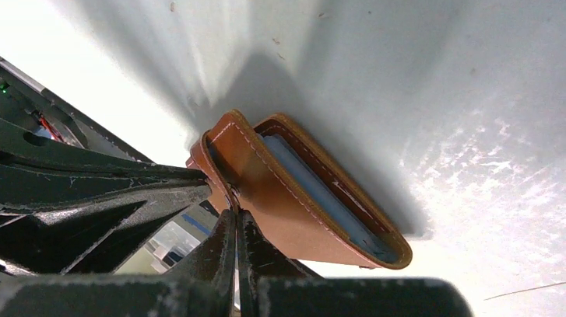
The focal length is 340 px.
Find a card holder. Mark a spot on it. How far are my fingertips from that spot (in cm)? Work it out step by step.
Where the fingertips would meet: pixel (237, 215), depth ≈ 14.9 cm
Card holder: pixel (275, 175), depth ≈ 11.5 cm
Ahead = object depth - fingertip depth = 11.5 - 14.9 = -3.4 cm
Right of the fingertips ≈ 1.3 cm
Down from the fingertips ≈ -1.7 cm
Straight-line distance = sqrt(ahead^2 + right^2 + down^2) = sqrt((-3.4)^2 + 1.3^2 + (-1.7)^2) = 4.0 cm
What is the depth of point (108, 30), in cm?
14.8
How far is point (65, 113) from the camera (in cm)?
34.7
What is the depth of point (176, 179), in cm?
16.0
